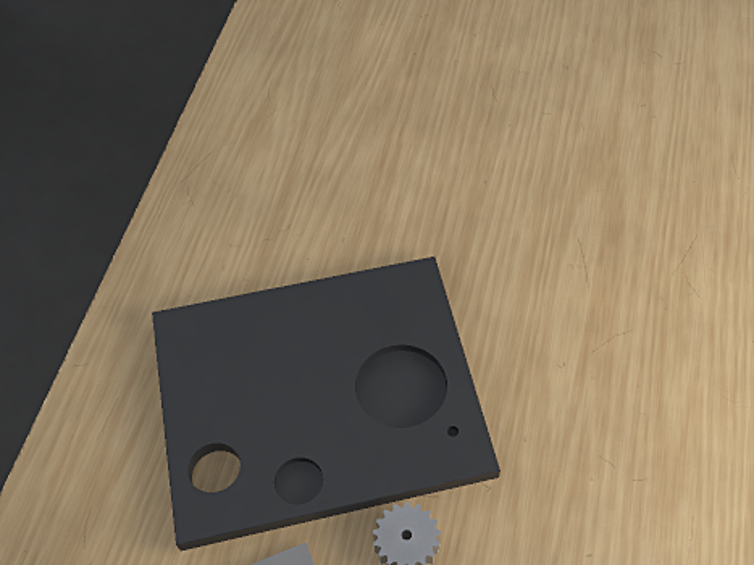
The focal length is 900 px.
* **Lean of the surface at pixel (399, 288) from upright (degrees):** 90
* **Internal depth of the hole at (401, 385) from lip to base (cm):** 0.7
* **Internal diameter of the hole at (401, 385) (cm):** 5.4
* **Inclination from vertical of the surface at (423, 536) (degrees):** 90
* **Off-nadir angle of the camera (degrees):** 33
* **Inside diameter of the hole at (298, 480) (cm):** 2.7
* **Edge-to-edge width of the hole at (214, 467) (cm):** 2.9
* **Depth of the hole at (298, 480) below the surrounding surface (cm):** 0.6
